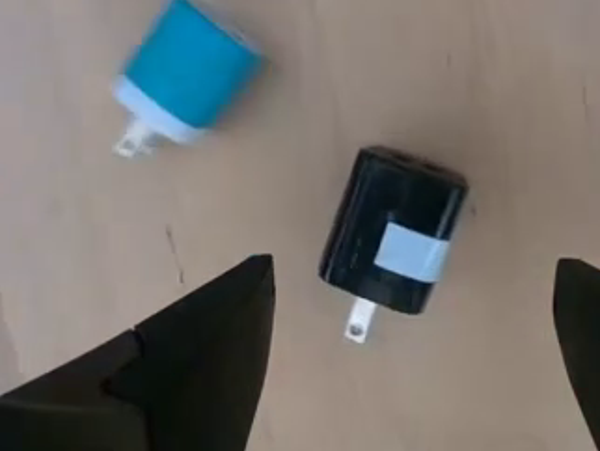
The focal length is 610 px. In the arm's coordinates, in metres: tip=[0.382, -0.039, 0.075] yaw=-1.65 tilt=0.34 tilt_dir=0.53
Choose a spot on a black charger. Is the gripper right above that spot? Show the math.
Black charger: at (392, 232)
Going straight down, the gripper lands at: (433, 234)
Offset right in the image ≈ -0.010 m
Offset up in the image ≈ 0.001 m
Image right, in the arm's axes = (cos(yaw), sin(yaw)) = (cos(-1.65), sin(-1.65)) = (-0.079, -0.997)
Image up, in the arm's axes = (-sin(yaw), cos(yaw)) = (0.997, -0.079)
Move = offset right × image right + offset up × image up = -0.010 × (-0.079, -0.997) + 0.001 × (0.997, -0.079) = (0.002, 0.010) m
Target = tip + move = (0.382, -0.039) + (0.002, 0.010) = (0.384, -0.029) m
Length of the move = √(0.002² + 0.010²) = 0.010 m
Lined up (within 0.02 m)? 0.010 < 0.02, so yes
